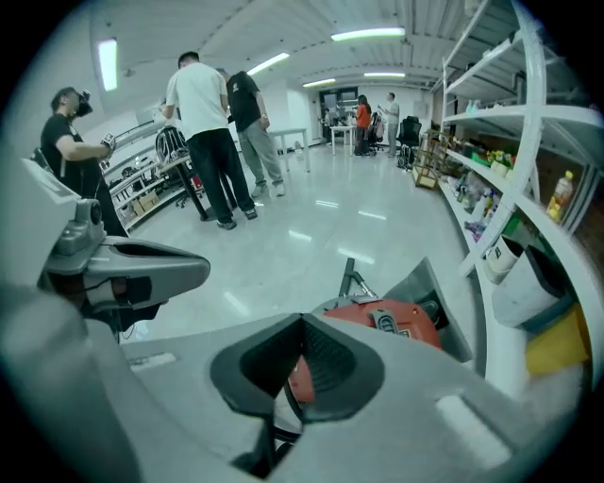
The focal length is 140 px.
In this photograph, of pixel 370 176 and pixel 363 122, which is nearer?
pixel 370 176

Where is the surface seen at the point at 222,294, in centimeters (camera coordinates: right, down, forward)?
(-49.8, 32.1, 77.4)

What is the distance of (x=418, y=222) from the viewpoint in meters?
1.05

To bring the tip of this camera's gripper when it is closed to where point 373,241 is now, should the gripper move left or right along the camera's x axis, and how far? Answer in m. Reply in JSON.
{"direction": "right", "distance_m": 0.498}

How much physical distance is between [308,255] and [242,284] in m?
0.46

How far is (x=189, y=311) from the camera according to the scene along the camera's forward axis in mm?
691

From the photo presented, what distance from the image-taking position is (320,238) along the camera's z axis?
3.431 feet

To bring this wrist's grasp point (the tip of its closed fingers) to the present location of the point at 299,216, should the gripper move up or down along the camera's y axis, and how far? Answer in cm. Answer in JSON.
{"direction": "up", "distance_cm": 29.4}

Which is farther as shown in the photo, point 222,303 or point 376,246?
point 376,246

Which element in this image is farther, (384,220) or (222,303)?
(384,220)

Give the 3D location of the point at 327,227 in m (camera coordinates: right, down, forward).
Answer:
(0.195, -0.117, 1.132)

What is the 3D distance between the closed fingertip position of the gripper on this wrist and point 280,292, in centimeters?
69.7

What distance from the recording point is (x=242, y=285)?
2.670 ft

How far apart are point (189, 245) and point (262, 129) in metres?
1.38

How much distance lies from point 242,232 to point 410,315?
1.29 m

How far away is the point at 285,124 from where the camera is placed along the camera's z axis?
408.2 cm

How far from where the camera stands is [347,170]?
2.33 m

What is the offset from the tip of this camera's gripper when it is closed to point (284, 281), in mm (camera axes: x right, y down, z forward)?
(-104, 175, 700)

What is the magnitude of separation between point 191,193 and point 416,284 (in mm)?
1958

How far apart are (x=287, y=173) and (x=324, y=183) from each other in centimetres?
99.9

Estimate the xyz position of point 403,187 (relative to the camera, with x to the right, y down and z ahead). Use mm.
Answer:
(1348, -747, 1630)

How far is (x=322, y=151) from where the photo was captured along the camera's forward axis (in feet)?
13.85

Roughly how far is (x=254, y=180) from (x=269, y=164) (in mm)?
1162

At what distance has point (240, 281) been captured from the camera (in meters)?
0.84

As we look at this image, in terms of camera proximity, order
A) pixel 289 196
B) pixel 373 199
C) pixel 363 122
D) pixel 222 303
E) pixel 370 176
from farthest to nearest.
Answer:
pixel 363 122
pixel 370 176
pixel 289 196
pixel 373 199
pixel 222 303

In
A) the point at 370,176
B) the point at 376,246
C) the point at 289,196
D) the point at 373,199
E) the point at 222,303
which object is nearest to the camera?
the point at 222,303

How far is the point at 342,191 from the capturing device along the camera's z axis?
1.65 meters
